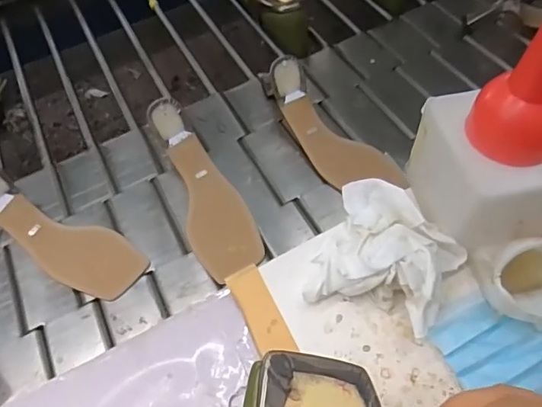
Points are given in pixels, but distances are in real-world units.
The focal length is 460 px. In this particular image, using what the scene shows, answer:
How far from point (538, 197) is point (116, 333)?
0.419 metres

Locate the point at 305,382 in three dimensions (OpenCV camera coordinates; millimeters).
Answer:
(16, 83, 214)

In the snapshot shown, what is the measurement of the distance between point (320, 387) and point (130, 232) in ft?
1.287

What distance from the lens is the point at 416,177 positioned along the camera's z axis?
0.472 metres

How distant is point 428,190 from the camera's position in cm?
45.0

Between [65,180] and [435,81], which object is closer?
[65,180]

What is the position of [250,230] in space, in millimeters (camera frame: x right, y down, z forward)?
(-24, 31, 536)

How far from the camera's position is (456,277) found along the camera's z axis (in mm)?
432

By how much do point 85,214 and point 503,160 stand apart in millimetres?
472

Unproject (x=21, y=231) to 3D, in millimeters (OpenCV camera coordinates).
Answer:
(-296, 33, 547)

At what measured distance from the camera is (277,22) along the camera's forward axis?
0.702 metres

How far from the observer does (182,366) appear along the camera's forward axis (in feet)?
1.339

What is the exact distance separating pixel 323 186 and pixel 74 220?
0.311 meters

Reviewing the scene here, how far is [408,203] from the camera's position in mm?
436

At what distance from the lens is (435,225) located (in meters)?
0.443

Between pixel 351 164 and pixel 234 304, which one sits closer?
pixel 234 304

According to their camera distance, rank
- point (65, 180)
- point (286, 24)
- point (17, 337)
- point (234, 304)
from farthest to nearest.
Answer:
1. point (286, 24)
2. point (65, 180)
3. point (17, 337)
4. point (234, 304)

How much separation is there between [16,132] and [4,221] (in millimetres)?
448

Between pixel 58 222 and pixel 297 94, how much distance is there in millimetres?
341

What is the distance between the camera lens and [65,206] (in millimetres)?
586

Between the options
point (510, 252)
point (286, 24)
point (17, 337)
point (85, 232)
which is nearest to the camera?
point (510, 252)

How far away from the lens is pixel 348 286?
1.357 feet

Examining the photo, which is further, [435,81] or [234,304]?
[435,81]
